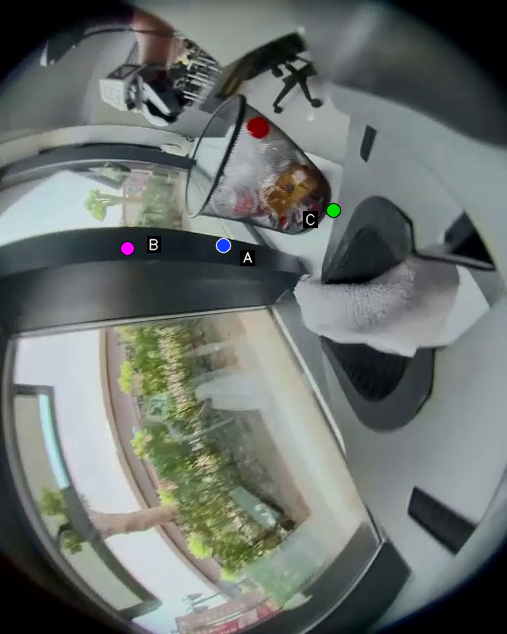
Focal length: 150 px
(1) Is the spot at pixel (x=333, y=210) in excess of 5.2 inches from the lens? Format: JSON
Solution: {"answer": true}
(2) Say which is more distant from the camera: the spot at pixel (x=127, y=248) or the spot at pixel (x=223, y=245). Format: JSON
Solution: {"answer": "spot at pixel (x=223, y=245)"}
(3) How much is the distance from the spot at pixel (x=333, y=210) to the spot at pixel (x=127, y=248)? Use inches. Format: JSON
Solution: {"answer_in": 14.8}
